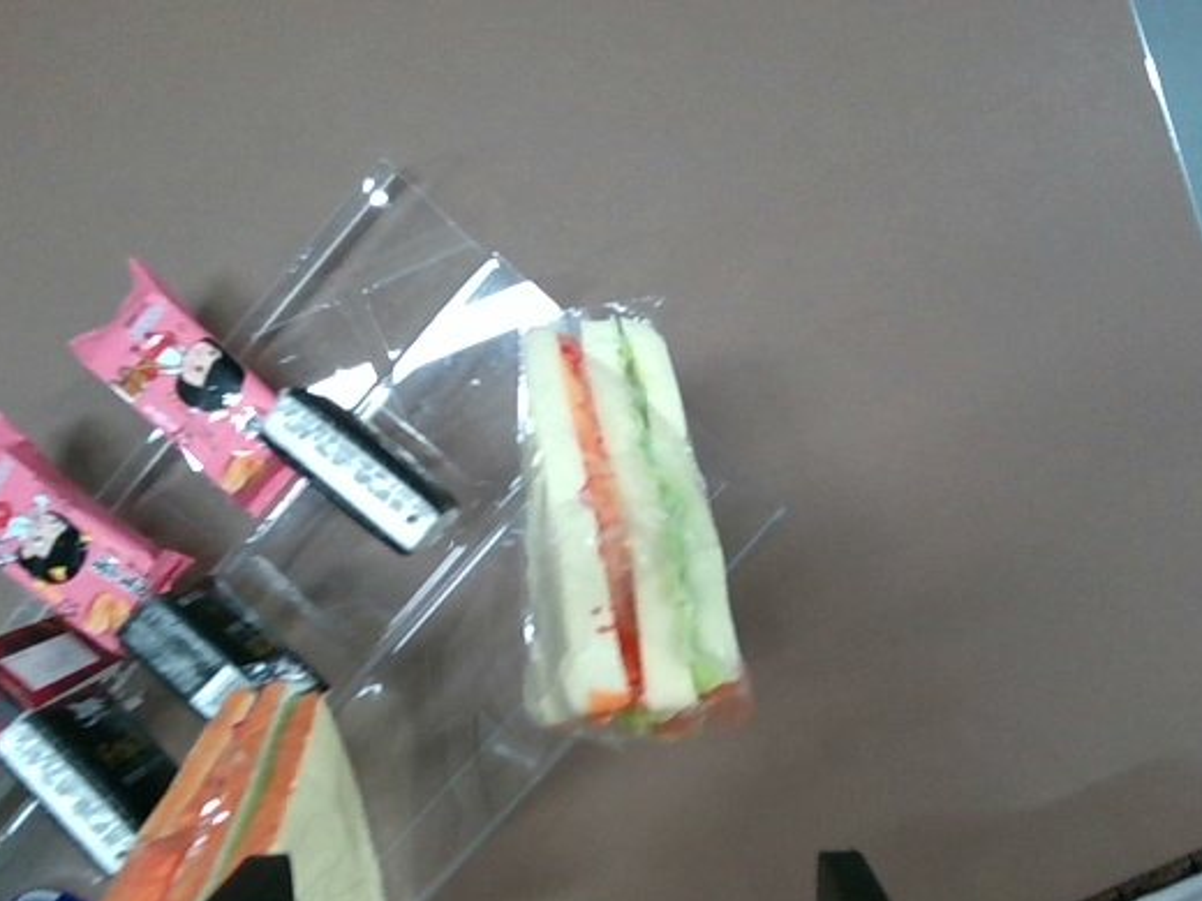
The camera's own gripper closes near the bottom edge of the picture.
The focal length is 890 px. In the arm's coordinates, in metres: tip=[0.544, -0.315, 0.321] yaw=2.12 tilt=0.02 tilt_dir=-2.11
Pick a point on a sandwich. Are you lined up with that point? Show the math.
Sandwich: at (634, 641)
Going straight down, the gripper lands at: (587, 728)
Gap right in the image ≈ 0.013 m
Gap up in the image ≈ 0.023 m
Image right, in the arm's axes = (cos(yaw), sin(yaw)) = (cos(2.12), sin(2.12)) = (-0.522, 0.853)
Image up, in the arm's axes = (-sin(yaw), cos(yaw)) = (-0.853, -0.522)
Move = gap right × image right + gap up × image up = 0.013 × (-0.522, 0.853) + 0.023 × (-0.853, -0.522) = (-0.026, -0.001) m
Goal = tip + move = (0.544, -0.315) + (-0.026, -0.001) = (0.518, -0.316) m
Distance to move = √((-0.026)² + (-0.001)²) = 0.026 m
Lined up (within 0.02 m)? 0.026 ≥ 0.02, so no
